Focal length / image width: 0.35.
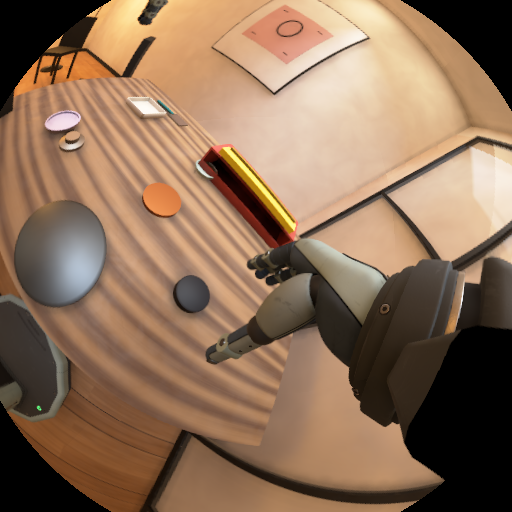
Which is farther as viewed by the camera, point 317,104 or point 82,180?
point 317,104

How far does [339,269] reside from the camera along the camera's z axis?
7.0cm

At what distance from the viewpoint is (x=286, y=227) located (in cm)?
48.4

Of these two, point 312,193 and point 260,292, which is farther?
point 312,193

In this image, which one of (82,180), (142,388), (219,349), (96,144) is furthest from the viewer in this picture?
(96,144)

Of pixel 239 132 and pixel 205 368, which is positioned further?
pixel 239 132

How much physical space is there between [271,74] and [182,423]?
2.11m

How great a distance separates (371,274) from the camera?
0.197 ft

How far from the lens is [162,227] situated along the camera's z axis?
12.27 inches

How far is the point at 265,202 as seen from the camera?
1.501ft

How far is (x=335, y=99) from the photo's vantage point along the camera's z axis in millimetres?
1023

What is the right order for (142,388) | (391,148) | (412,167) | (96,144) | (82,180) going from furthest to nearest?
(391,148) → (412,167) → (96,144) → (82,180) → (142,388)

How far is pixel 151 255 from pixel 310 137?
5.507ft

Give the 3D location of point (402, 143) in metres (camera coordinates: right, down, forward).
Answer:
(1.379, -1.059, 1.015)

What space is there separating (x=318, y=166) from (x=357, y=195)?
1.522 ft

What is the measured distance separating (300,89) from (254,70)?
47.9 cm

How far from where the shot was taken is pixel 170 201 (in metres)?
0.34

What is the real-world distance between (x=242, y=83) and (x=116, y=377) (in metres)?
2.10

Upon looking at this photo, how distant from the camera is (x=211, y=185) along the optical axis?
47.3cm

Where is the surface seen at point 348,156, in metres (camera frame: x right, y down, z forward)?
(0.868, -0.934, 1.323)

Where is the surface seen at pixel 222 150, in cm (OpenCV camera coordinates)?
(-8.7, -27.4, 39.9)

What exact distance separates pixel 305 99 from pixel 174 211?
165.2 centimetres

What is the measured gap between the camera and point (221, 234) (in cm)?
42.6
